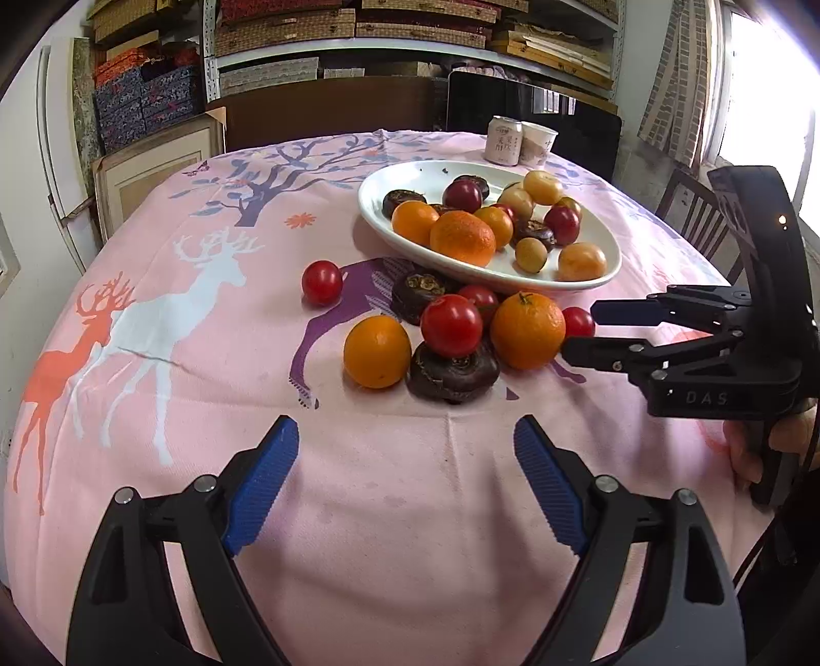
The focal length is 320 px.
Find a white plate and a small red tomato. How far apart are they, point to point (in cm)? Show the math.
White plate: pixel (428, 179), depth ≈ 34.2 cm
Small red tomato: pixel (323, 276), depth ≈ 19.8 cm
Gap in the image plane ≈ 17.0 cm
Depth gap = 34.2 - 19.8 = 14.4 cm
Total distance = sqrt(gap in the image plane^2 + depth gap^2) = sqrt(17.0^2 + 14.4^2) = 22.3 cm
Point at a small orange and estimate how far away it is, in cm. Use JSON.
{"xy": [528, 329], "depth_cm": 16.3}
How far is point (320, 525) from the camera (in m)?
0.114
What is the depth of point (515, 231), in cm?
25.7
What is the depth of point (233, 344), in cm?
17.9
